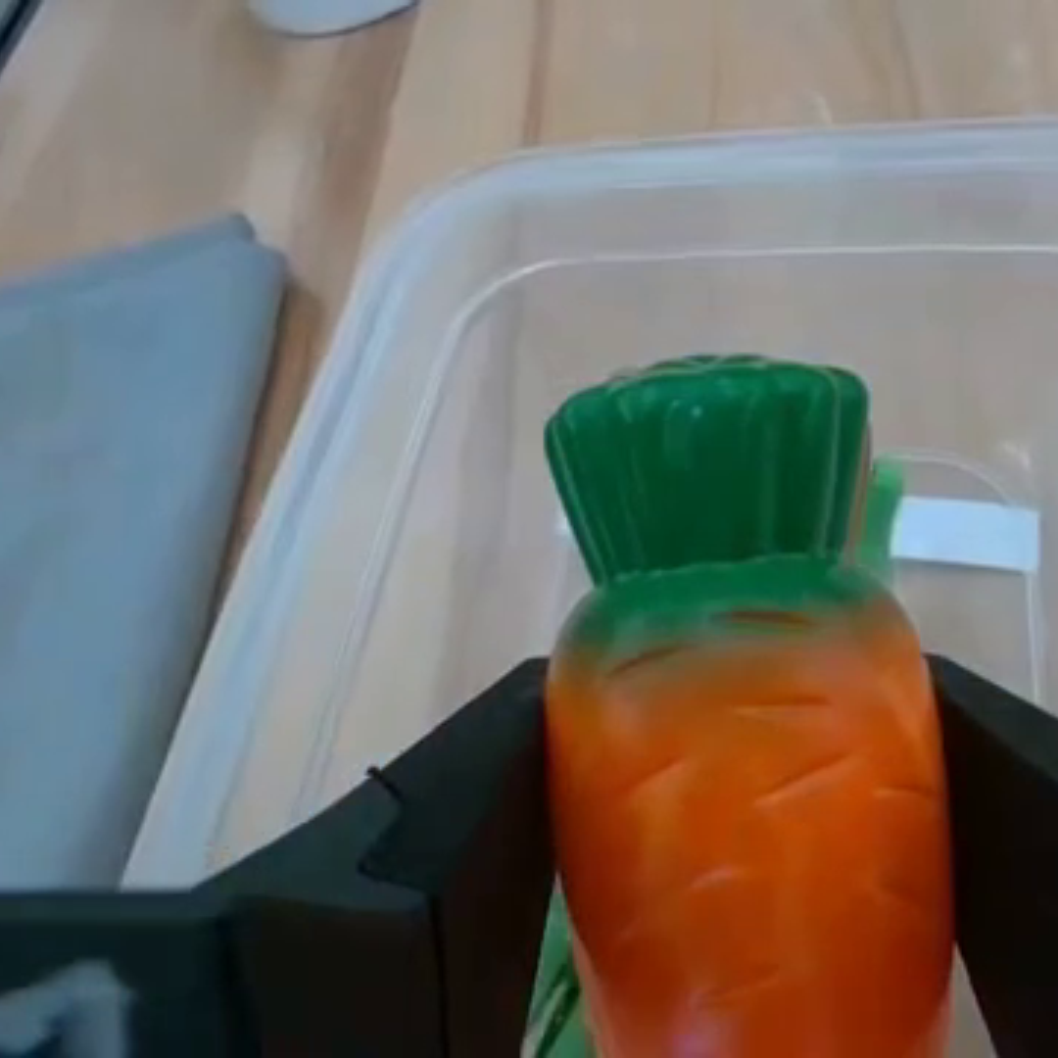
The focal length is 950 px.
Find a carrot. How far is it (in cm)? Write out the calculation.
Location: (745, 759)
Endpoints: (547, 714), (929, 703)
Size in pixels = sqrt((929 - 547)^2 + (714 - 703)^2) = 382 px
Real size ≈ 3.5 cm
Distance = focal length * real size / size in pixels = 950 * 3.5 / 382 = 8.7 cm
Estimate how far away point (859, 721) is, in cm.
8.3
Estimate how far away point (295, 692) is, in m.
0.186
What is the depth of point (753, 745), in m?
0.082
